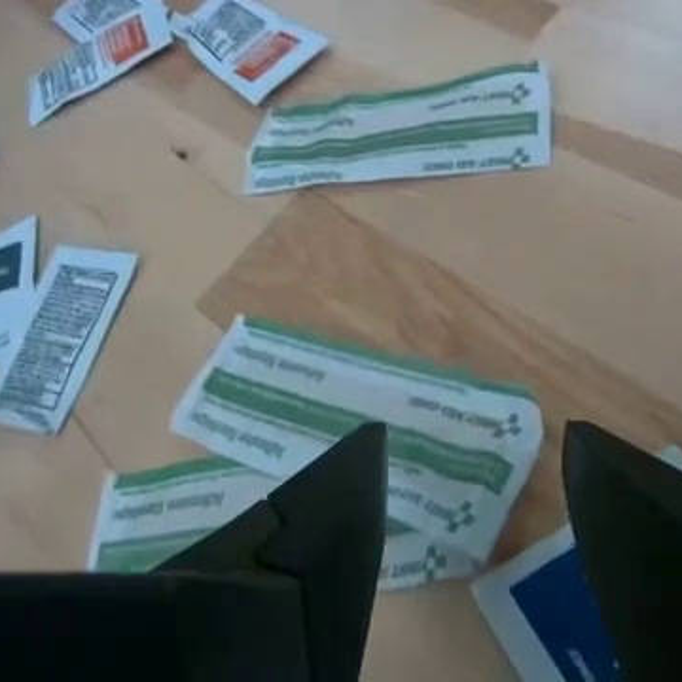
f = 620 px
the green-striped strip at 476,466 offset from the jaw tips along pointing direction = 13 mm
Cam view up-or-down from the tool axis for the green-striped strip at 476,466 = Down
